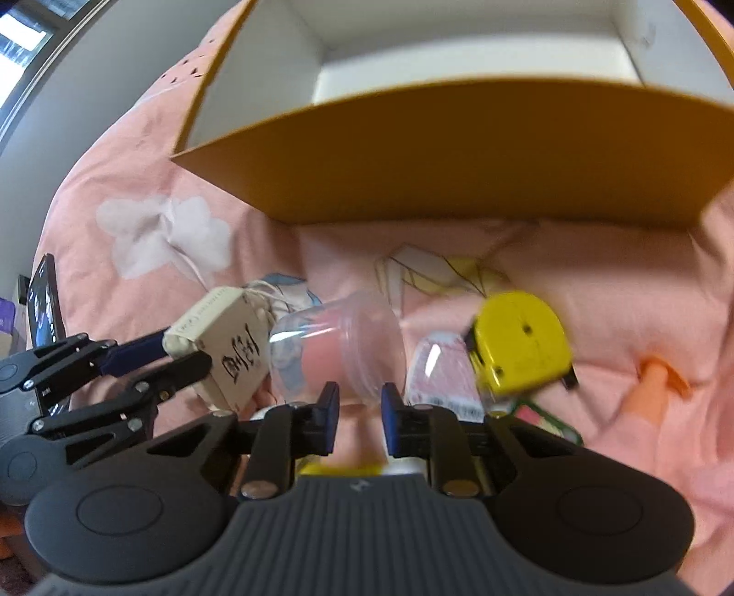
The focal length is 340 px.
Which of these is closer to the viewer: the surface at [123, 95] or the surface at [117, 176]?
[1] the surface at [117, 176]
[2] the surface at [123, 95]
[1]
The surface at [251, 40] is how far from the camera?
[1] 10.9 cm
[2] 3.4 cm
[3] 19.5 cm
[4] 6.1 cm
[3]
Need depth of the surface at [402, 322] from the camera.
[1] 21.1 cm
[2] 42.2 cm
[1]
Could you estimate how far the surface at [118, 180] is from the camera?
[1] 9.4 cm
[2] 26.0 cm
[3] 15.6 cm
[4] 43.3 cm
[2]
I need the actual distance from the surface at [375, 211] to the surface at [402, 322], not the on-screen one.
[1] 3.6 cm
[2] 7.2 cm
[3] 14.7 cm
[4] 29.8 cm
[2]
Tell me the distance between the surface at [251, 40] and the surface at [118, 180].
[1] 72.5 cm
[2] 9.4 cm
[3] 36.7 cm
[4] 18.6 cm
[4]
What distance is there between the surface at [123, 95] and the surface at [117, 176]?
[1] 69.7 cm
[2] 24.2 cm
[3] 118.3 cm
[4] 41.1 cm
[3]
